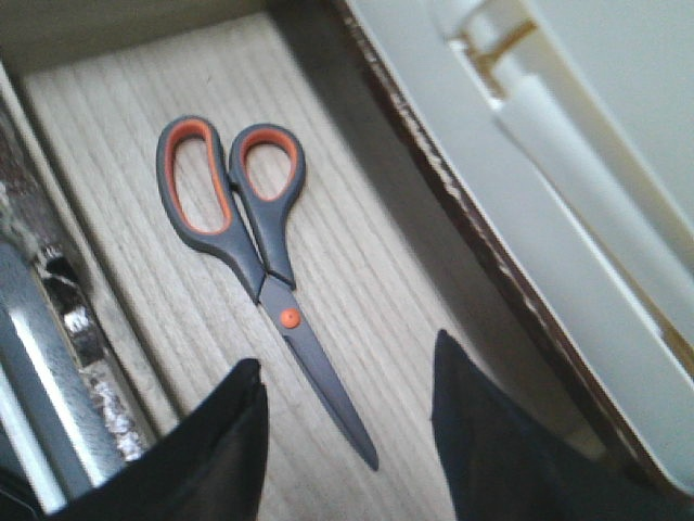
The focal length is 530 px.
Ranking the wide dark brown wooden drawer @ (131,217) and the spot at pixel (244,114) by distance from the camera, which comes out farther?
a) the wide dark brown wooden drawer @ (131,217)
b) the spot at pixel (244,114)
b
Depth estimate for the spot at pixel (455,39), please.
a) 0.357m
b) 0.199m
b
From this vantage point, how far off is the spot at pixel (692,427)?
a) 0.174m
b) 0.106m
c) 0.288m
a
